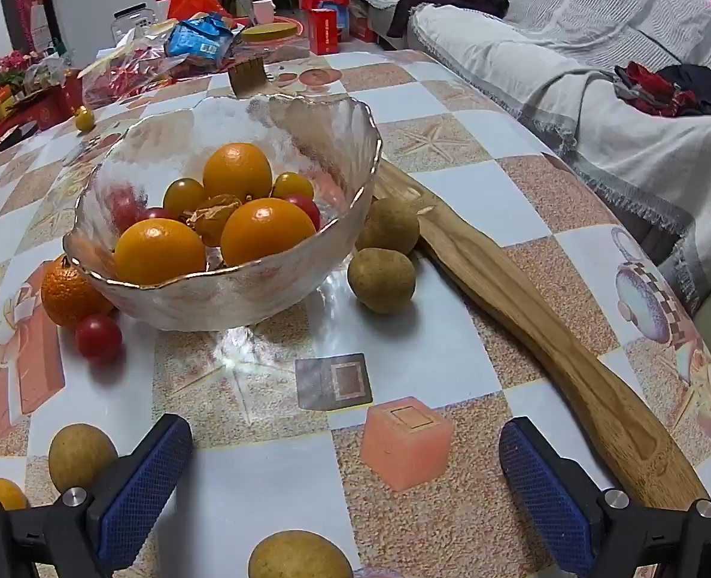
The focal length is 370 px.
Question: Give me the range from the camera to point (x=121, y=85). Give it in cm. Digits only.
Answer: 54.8

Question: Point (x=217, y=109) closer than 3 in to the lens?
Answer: No.

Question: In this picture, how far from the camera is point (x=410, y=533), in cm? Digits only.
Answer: 9.1

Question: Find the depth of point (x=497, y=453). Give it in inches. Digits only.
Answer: 4.2

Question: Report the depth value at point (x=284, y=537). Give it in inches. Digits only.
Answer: 3.0

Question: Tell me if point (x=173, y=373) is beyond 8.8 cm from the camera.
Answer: Yes.

